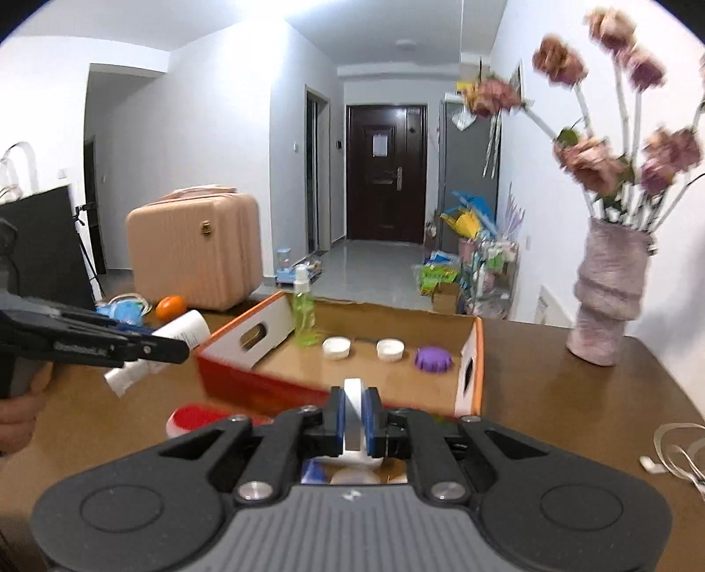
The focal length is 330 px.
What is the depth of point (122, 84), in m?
2.485
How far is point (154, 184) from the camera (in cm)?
291.4
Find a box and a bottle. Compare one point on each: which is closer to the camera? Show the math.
Box: pixel (446, 292), depth ≈ 226.1 cm
Bottle: pixel (302, 304), depth ≈ 49.8 cm
Comparison: 49.8 < 226.1
Answer: bottle
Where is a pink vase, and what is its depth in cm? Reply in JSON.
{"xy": [613, 269], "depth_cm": 38.4}
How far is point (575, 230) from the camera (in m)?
1.005
